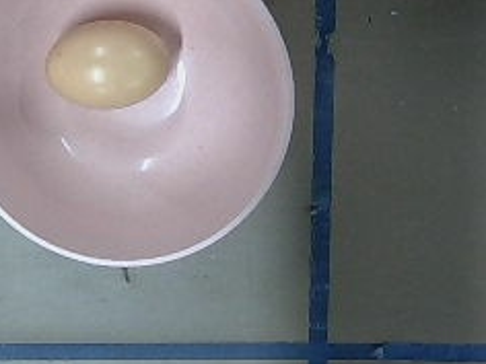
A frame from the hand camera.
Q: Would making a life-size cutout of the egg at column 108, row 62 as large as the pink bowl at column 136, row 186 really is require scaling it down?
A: No
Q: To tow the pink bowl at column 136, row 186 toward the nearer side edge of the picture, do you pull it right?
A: No
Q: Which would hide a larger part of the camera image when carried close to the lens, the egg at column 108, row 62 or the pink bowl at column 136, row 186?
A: The pink bowl
